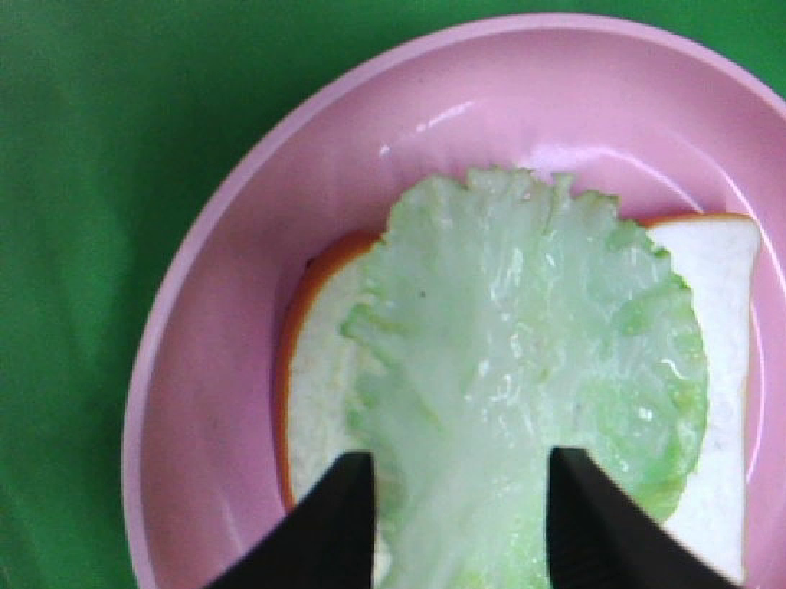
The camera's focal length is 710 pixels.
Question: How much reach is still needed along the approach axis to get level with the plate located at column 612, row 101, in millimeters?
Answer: Approx. 94 mm.

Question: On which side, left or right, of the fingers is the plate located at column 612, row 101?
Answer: Right.

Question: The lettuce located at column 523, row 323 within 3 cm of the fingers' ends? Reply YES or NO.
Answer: NO.

